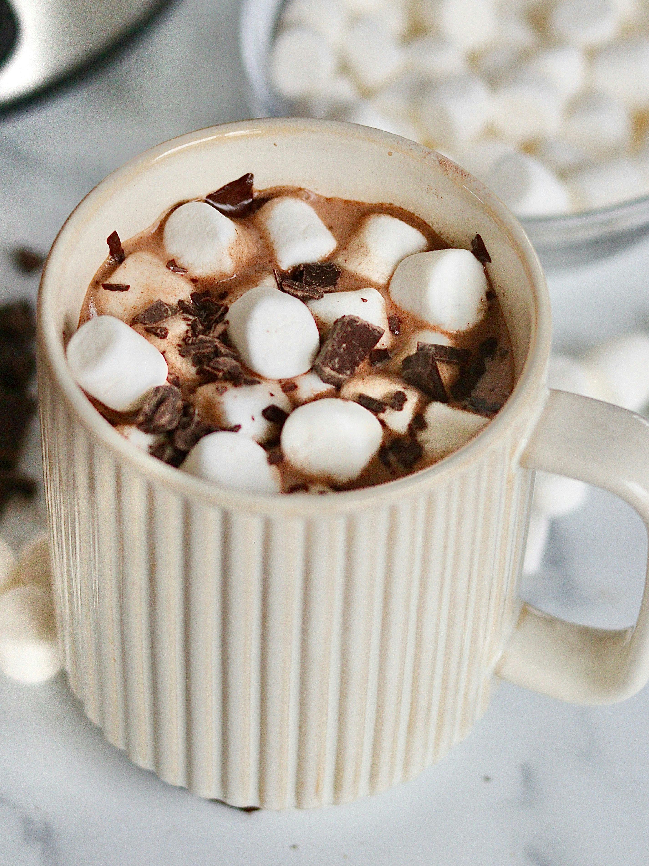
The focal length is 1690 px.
Input: For this image, determine the depth of the mug rim.
Output: Approx. 252 mm
Input: How far away does the white marshmallow @ <114, 363> sit from the point where this was shot?
Output: Approx. 269 mm
Input: Which of the spot at <137, 549> and the spot at <537, 641> is at the front, depth-wise?
Output: The spot at <137, 549>
Input: How much is the distance from the white marshmallow @ <114, 363> to the chocolate chunk @ <345, 349>?
Output: Approx. 40 mm
Input: How far does the chocolate chunk @ <345, 349> lie from the point of view of this shot?
Output: Approx. 283 mm
